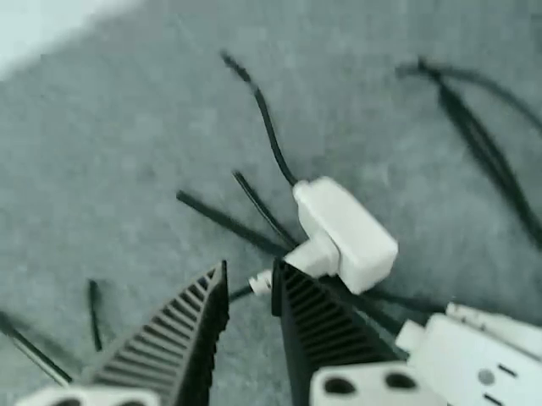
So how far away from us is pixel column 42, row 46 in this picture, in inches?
12.3 inches.

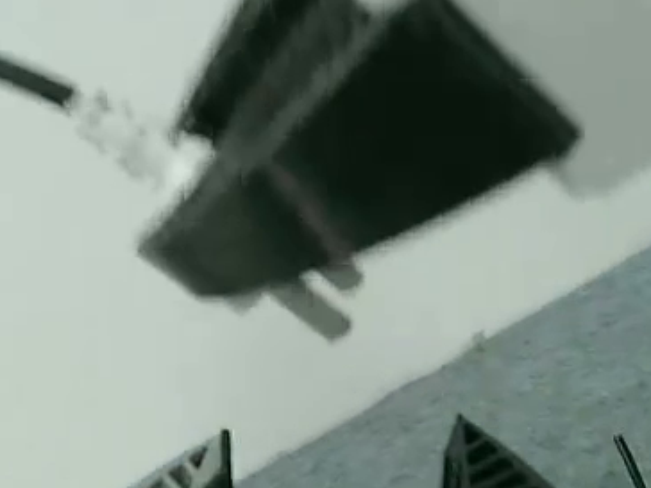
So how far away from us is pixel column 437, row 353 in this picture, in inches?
24.8 inches.

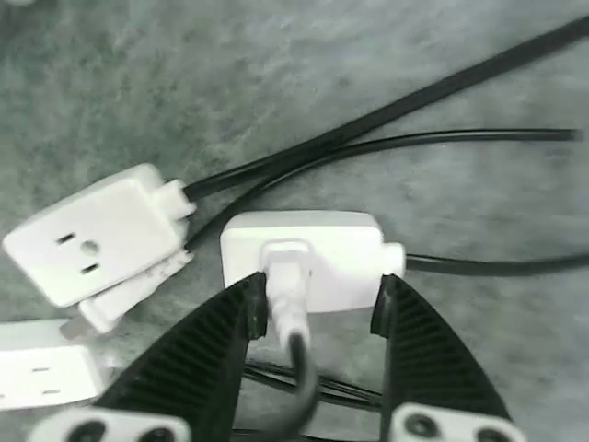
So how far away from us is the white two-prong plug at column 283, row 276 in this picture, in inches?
4.5 inches.

